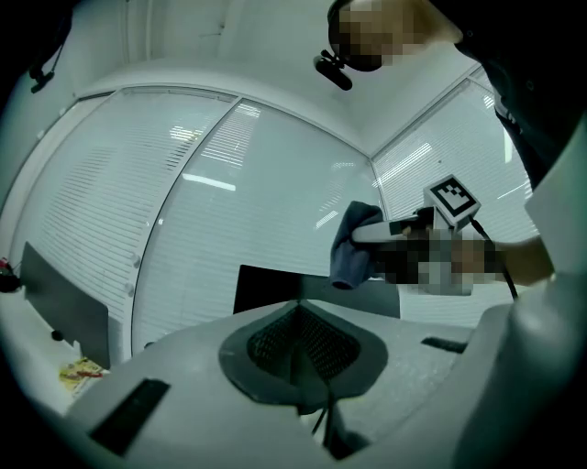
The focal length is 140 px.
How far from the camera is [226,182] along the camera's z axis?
0.533m

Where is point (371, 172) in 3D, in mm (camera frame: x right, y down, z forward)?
(727, -558, 1136)

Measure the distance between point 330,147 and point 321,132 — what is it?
184 millimetres

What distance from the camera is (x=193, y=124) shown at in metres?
0.544

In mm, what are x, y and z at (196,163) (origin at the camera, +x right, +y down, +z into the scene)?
(-429, -304, 499)

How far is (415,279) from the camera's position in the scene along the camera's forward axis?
0.150m

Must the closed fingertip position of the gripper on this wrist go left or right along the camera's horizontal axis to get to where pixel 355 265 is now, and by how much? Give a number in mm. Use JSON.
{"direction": "right", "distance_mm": 77}

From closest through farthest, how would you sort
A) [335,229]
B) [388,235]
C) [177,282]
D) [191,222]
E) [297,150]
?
[388,235] < [177,282] < [191,222] < [335,229] < [297,150]

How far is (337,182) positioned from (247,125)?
67.6cm

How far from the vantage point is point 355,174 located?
0.976 metres

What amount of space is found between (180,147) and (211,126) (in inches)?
8.51

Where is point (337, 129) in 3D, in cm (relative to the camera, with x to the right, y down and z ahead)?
(42.5, -99.6, 112.6)

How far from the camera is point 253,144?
2.171 feet

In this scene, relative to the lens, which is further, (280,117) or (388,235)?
(280,117)

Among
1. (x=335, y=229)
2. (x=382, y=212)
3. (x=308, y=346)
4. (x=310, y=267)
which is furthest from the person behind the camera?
(x=382, y=212)

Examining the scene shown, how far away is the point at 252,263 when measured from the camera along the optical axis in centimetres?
47.8

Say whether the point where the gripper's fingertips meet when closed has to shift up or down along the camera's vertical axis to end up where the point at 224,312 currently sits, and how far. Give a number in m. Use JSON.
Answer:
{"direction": "down", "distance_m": 0.210}

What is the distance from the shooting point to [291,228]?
590 millimetres

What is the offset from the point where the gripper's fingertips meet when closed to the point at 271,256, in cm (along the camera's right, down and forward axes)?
(-9.5, 3.8, 40.5)

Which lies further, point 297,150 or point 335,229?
point 297,150

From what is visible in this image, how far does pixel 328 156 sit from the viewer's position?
909 mm

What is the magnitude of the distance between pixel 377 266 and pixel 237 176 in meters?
0.610

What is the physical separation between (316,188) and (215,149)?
1.842 ft

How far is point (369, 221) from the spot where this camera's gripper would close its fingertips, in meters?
0.160

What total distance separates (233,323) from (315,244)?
0.561m

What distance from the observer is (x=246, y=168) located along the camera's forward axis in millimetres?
595
